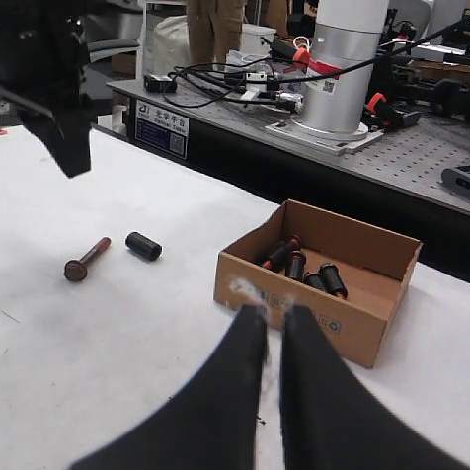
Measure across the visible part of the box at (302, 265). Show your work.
Actual span ≈ 16.2 cm
Endpoints: (240, 238), (397, 306)
Span in pixels = √((397 − 240)² + (306 − 238)²) = 171 px
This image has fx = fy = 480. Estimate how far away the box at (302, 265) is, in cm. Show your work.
Distance = focal length × actual span ÷ span in pixels = 480 × 16.2 ÷ 171 = 45.5 cm
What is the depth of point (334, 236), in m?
0.514
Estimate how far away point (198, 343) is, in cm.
37.7
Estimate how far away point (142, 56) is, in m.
3.286
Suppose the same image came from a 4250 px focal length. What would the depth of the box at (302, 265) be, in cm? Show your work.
Distance = focal length × actual span ÷ span in pixels = 4250 × 16.2 ÷ 171 = 402.6 cm
